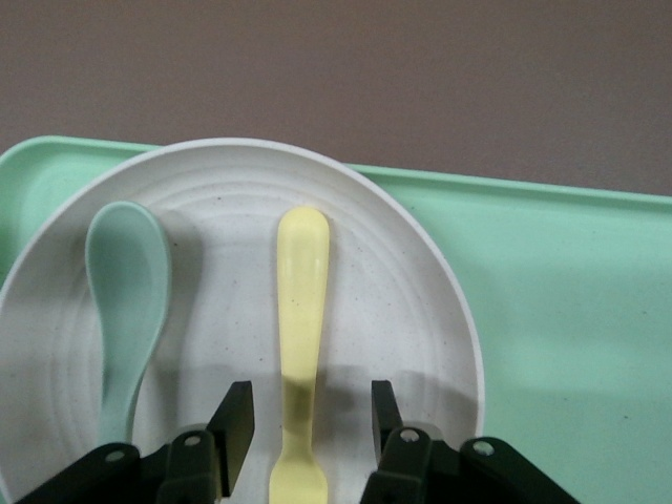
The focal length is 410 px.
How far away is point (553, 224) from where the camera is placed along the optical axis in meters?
0.179

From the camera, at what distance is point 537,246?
0.179 metres

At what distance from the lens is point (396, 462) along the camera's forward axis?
10.2 cm

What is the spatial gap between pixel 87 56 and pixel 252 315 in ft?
0.486

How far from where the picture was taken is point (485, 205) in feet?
0.592

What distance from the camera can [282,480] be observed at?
17.0cm

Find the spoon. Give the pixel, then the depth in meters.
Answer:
(126, 299), 0.168 meters

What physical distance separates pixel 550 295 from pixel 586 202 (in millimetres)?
44

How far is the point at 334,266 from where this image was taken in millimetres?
179

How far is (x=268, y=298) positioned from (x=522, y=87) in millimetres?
149

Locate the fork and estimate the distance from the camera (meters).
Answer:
[302,315], 0.169 meters

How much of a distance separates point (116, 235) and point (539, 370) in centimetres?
18.9

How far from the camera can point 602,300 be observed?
0.581 feet

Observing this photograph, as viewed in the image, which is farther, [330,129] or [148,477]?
[330,129]

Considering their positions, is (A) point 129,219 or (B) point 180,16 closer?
(A) point 129,219

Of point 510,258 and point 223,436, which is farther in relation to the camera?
point 510,258

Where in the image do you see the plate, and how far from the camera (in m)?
(408, 303), 0.174 m

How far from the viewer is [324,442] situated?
0.177 m

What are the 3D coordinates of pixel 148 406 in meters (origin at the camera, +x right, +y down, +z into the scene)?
(-0.085, 0.069, 0.180)

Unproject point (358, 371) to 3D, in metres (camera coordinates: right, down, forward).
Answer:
(0.009, 0.051, 0.178)
